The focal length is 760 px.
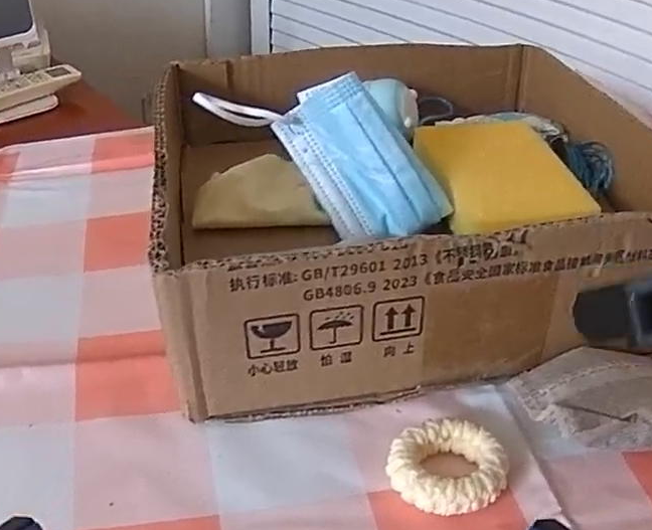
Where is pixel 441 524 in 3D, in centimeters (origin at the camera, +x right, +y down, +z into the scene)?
(4.2, 9.2, 25.4)

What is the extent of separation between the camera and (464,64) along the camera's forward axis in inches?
19.20

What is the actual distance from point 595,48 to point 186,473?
0.549 metres

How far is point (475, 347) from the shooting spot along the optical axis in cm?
29.6

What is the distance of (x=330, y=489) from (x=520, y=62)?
1.127ft

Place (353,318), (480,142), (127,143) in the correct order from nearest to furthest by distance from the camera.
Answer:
(353,318) < (480,142) < (127,143)

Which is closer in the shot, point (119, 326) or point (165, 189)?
point (165, 189)

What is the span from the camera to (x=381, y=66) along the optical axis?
1.565 feet

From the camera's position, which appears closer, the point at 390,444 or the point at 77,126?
the point at 390,444

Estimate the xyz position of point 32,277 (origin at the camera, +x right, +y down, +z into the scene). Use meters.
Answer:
(-0.152, 0.004, 0.371)

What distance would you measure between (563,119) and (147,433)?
1.053 ft

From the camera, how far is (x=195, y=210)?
37.2 centimetres

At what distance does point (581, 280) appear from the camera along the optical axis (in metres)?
0.287

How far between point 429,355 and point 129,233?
19.8 cm

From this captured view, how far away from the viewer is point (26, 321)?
0.341m

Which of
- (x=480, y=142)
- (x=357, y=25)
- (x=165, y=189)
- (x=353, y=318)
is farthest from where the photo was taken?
(x=357, y=25)

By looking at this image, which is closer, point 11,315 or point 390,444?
point 390,444

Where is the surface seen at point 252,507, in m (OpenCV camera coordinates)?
(-0.026, 0.087, 0.261)

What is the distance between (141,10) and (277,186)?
2.405 ft

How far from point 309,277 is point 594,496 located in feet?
0.448

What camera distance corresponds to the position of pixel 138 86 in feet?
3.489

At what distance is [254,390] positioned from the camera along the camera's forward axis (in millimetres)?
285

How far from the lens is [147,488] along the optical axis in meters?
0.265
